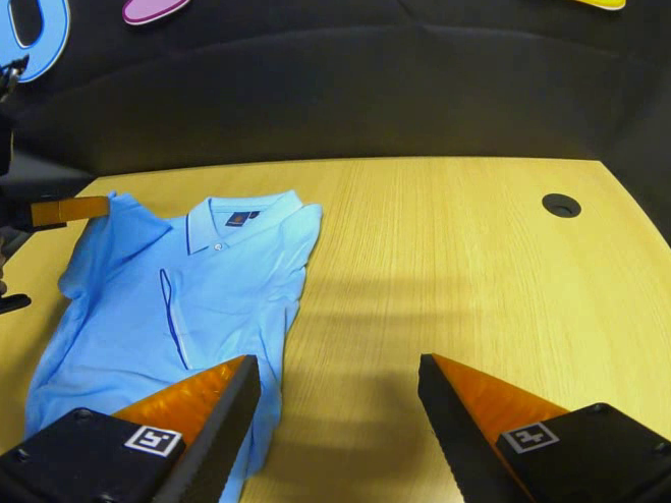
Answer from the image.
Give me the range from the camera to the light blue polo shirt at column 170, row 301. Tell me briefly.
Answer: I'd estimate 32.4 cm.
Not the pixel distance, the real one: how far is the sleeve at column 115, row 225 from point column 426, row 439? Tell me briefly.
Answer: Around 41.5 cm.
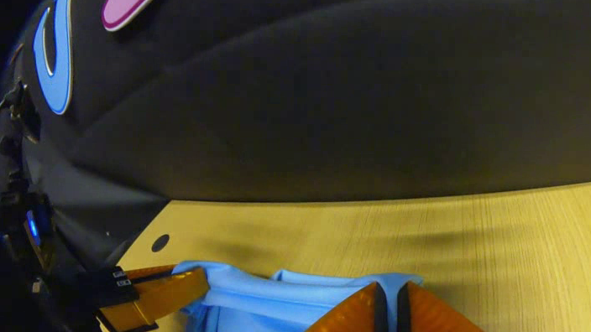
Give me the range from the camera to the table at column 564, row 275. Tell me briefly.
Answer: I'd estimate 11.4 cm.
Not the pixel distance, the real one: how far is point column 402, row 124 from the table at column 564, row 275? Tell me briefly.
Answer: Around 19.9 cm.
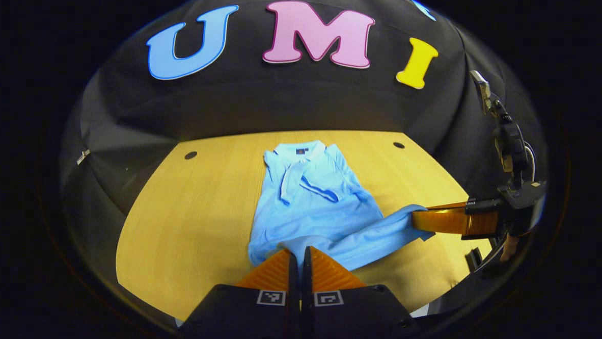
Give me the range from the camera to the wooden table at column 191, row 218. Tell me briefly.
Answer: I'd estimate 29.0 cm.
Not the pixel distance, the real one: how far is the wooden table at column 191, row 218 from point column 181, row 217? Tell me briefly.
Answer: Around 3.1 cm.
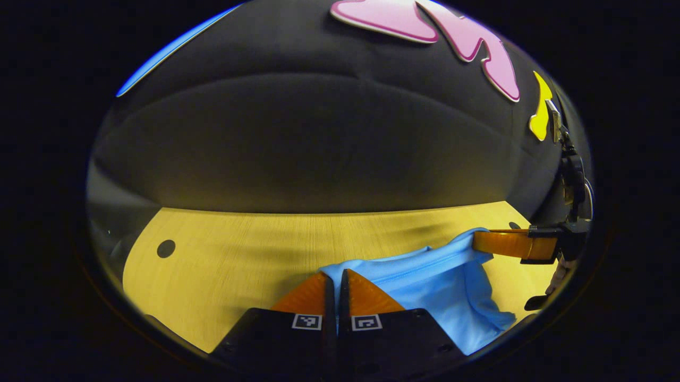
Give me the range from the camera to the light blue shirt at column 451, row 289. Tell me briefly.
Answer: I'd estimate 15.7 cm.
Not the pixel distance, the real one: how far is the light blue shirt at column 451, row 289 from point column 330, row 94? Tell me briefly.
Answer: Around 29.8 cm.
